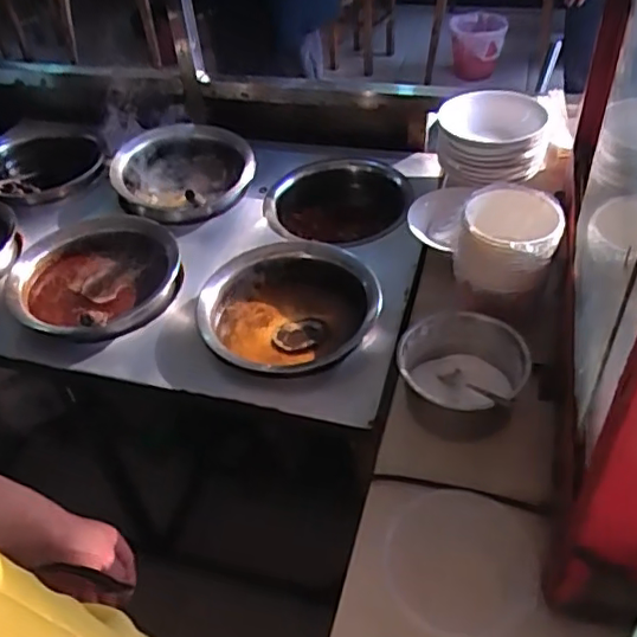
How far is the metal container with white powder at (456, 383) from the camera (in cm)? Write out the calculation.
Opposite edges: (397, 367), (531, 367)
Physical size ≈ 16.6 cm
Size in pixels = 531 - 397 = 134 px
Focal length ≈ 660 px
Depth = focal length × physical size / size in pixels = 660 × 16.6 / 134 = 81.8 cm
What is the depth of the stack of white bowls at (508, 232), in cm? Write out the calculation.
Opposite edges: (455, 239), (561, 239)
Physical size ≈ 14.2 cm
Size in pixels = 561 - 455 = 106 px
Depth = focal length × physical size / size in pixels = 660 × 14.2 / 106 = 88.4 cm
